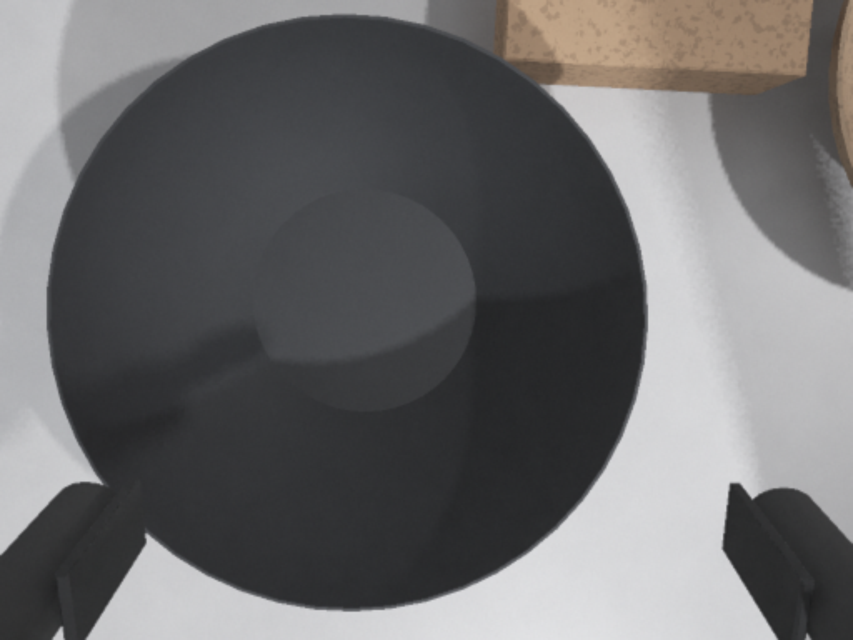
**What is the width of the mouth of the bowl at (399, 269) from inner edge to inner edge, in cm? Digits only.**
17.2

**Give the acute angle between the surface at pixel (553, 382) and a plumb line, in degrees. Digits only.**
35

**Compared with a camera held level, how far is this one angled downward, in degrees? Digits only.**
83

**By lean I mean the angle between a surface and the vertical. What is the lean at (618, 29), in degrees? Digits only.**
90

